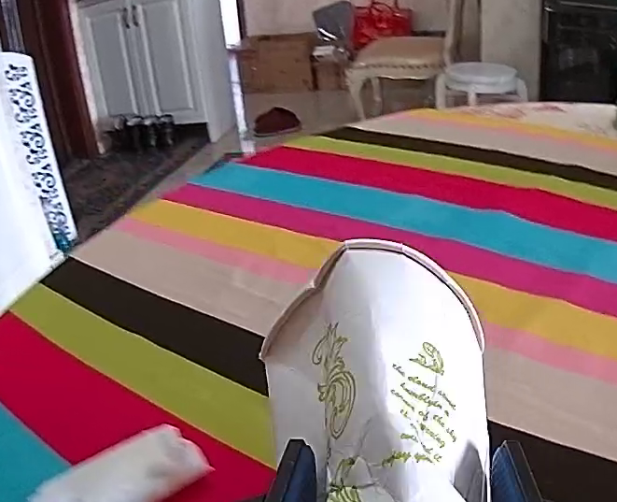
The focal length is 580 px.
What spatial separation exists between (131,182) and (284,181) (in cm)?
244.4

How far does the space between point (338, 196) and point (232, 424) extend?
30.4 cm

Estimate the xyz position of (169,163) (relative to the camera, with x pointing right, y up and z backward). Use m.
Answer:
(-0.760, 0.482, -3.055)

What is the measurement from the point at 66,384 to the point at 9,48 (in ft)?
10.439

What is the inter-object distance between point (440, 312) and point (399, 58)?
9.230 feet

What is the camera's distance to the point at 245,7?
415.0cm

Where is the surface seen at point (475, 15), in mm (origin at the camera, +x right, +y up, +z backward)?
(795, 1208, -2656)

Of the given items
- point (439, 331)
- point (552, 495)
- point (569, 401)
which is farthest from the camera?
point (569, 401)

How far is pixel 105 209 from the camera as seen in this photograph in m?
2.644

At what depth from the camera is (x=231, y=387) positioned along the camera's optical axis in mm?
354

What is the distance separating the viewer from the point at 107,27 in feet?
10.126

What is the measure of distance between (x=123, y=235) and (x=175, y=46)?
2.774m

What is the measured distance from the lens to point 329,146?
70.9cm

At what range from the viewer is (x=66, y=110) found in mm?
3211

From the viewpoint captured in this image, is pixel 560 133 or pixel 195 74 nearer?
pixel 560 133

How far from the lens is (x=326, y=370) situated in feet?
0.405

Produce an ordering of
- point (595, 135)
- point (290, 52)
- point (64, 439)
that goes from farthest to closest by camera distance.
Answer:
point (290, 52)
point (595, 135)
point (64, 439)

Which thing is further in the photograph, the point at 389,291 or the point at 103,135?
the point at 103,135

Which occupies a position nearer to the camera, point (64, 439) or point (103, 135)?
point (64, 439)

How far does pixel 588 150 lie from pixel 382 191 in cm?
26.8

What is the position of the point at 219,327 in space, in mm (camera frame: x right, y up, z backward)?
(-64, -54, -411)

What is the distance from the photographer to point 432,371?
0.370ft

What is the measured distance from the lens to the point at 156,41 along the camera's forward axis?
119.95 inches
